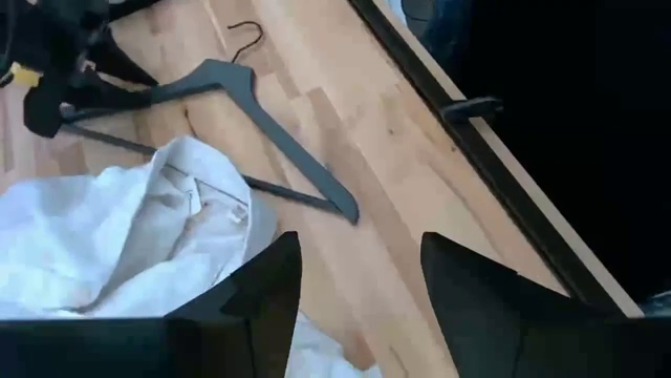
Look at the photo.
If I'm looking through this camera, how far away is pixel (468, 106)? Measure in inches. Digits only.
14.0
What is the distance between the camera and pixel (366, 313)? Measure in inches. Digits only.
12.3
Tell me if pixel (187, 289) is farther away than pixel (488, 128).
Nope.
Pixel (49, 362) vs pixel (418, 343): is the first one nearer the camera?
Yep.
